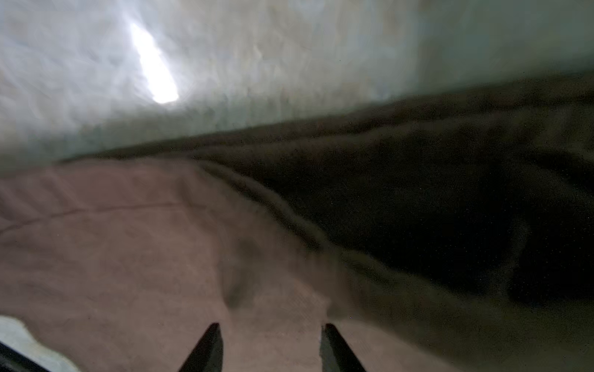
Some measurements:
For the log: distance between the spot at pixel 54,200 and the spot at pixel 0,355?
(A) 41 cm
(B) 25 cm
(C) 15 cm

C

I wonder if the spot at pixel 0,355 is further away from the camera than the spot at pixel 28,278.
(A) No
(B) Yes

B

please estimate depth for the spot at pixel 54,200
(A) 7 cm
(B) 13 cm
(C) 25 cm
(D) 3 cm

A

